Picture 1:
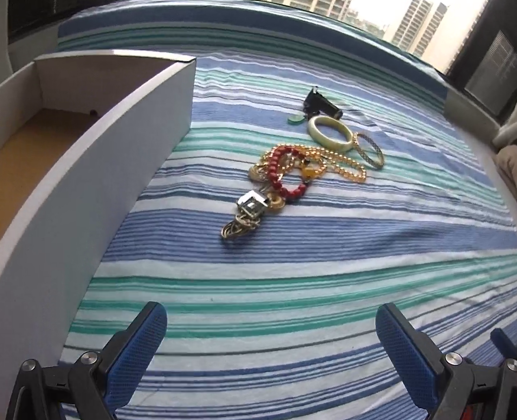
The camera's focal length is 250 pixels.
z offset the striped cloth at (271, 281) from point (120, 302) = 4.0 cm
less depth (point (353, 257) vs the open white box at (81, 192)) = the open white box at (81, 192)
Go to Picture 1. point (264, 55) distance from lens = 52.4 cm
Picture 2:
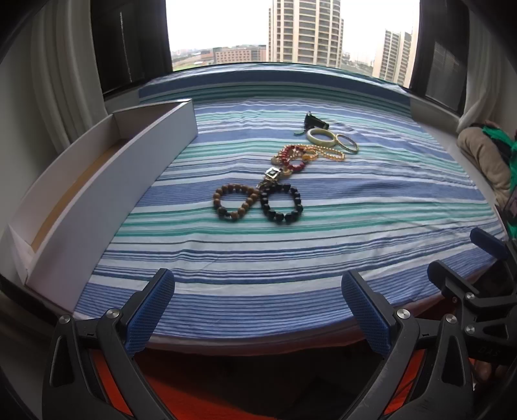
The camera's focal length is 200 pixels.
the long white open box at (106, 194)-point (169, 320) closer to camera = point (169, 320)
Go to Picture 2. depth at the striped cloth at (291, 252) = 24.3 cm
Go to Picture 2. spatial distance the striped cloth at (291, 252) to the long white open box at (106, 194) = 27.8 cm
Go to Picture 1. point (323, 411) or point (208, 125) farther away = point (208, 125)
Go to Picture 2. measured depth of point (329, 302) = 19.7 cm
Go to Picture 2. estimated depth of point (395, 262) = 22.3 cm
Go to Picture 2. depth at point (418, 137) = 52.1 cm
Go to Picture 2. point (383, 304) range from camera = 6.8 cm
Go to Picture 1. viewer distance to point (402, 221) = 28.4 cm
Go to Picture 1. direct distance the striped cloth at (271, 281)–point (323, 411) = 11.9 cm
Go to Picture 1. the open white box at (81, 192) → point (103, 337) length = 10.8 cm
